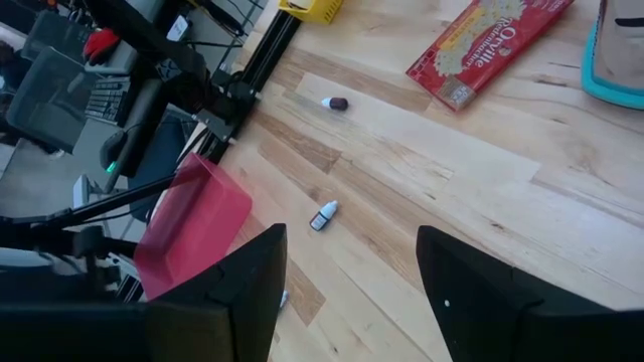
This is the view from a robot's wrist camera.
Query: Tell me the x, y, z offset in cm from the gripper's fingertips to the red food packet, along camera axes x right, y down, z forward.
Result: [19.2, -19.9, 26.4]
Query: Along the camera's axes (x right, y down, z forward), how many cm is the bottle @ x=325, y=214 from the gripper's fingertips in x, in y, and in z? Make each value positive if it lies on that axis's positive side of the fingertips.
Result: [-0.7, 2.5, 33.7]
